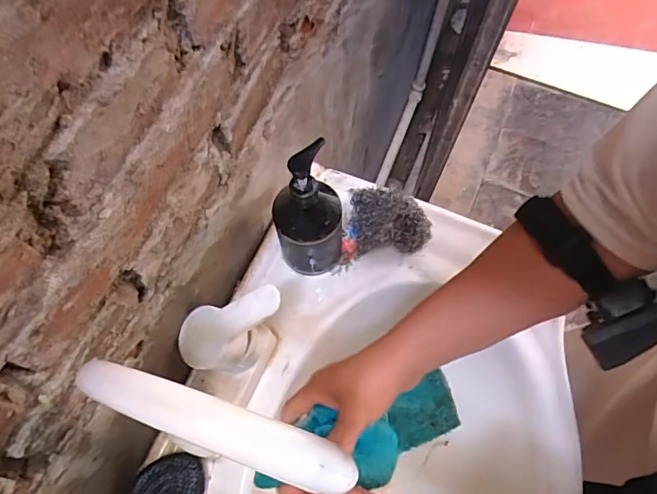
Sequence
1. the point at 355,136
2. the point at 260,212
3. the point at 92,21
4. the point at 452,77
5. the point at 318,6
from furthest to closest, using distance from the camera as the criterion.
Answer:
the point at 452,77 → the point at 355,136 → the point at 260,212 → the point at 318,6 → the point at 92,21

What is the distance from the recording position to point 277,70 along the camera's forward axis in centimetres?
46.0

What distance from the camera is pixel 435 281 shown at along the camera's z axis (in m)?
0.584

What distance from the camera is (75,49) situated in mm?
225

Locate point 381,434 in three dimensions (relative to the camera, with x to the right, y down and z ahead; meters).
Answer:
(0.047, 0.166, 0.435)

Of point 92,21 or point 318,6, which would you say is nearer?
point 92,21

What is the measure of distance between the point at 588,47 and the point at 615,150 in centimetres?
173.2

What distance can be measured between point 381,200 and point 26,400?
1.302 ft

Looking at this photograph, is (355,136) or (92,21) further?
(355,136)

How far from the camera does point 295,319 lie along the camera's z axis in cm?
56.3

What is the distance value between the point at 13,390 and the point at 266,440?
0.532 ft

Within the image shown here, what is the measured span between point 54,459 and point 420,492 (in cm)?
40.8

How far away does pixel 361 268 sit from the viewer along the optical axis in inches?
23.04

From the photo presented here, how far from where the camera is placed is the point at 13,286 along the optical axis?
247 millimetres

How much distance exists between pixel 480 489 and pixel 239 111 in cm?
46.7

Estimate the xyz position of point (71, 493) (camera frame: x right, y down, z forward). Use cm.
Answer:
(-19.9, 19.0, 38.1)

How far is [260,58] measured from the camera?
41.2 centimetres

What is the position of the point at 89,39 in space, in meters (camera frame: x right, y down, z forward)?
(-0.112, -0.097, 0.230)

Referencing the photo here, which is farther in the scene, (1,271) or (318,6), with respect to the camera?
(318,6)

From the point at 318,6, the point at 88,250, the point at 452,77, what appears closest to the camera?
the point at 88,250

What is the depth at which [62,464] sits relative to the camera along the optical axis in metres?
0.352

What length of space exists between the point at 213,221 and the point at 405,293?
254 mm

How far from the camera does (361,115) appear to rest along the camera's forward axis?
872 millimetres
